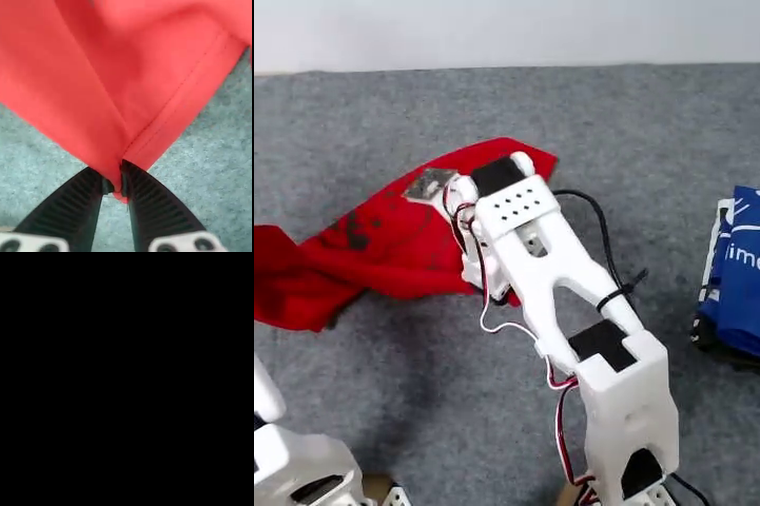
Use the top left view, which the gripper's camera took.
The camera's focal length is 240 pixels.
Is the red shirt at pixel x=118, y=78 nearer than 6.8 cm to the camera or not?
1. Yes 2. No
2
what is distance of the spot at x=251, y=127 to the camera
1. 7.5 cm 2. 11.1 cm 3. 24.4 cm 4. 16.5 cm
4
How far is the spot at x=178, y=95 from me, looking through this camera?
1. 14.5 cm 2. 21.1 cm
1
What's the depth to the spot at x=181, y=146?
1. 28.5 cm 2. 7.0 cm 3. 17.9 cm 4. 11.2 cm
3
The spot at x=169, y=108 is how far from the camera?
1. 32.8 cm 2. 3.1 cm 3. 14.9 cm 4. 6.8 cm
3
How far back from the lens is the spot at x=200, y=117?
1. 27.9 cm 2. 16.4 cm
2
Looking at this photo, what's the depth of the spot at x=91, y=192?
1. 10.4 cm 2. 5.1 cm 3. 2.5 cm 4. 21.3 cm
1
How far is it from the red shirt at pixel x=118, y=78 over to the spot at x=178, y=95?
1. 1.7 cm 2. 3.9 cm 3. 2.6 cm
2
